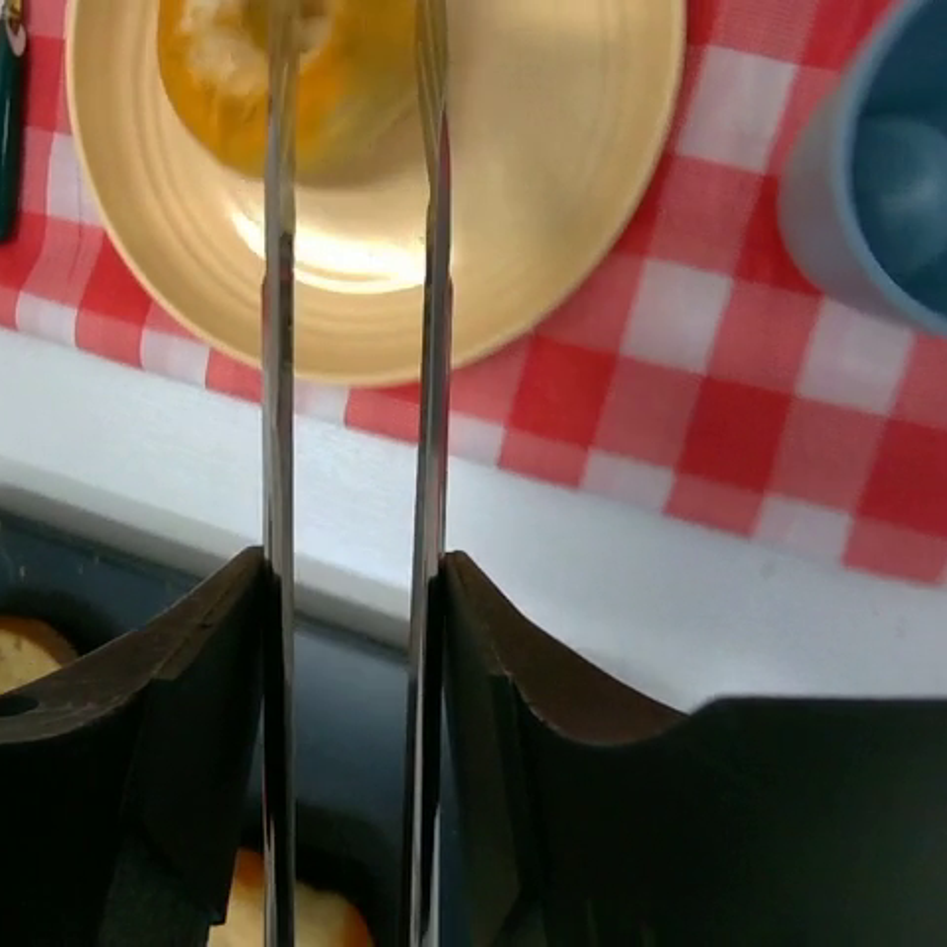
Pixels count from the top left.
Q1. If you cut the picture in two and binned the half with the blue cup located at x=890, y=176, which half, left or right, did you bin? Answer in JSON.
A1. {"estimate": "right"}

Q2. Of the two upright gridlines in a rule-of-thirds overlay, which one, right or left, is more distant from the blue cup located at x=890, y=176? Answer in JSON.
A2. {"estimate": "left"}

